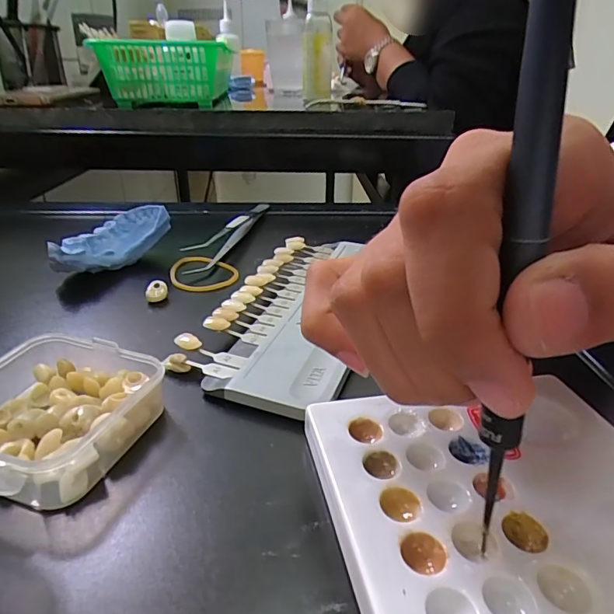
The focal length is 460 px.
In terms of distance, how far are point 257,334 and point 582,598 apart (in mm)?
140

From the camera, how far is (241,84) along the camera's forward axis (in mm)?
813

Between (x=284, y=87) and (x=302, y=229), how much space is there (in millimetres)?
407

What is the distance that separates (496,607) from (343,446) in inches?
2.11

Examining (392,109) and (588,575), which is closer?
(588,575)

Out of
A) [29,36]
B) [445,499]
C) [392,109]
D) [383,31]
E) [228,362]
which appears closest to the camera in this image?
[445,499]

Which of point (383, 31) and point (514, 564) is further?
point (383, 31)

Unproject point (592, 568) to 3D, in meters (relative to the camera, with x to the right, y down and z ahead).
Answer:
(0.065, 0.059, 0.105)

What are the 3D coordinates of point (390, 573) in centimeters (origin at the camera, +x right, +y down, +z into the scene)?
(1.9, 5.9, 10.4)

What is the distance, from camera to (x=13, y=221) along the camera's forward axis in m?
0.39

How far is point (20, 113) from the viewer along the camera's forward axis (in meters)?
0.43

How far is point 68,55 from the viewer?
32.55 inches

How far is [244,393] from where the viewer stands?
165 mm

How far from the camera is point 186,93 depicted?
1.550 feet

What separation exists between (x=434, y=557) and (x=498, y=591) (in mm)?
15

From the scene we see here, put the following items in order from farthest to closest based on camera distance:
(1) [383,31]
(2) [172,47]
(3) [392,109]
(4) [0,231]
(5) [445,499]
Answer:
(1) [383,31] > (3) [392,109] > (2) [172,47] > (4) [0,231] > (5) [445,499]

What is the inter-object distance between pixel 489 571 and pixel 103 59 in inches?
19.55

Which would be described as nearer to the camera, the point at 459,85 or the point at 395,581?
the point at 395,581

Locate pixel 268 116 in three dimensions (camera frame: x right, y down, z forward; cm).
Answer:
(-3.7, -18.1, 44.4)

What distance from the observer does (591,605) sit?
9.8cm

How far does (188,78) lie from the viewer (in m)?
0.46

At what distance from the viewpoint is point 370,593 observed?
0.10 meters

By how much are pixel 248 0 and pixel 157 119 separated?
904mm
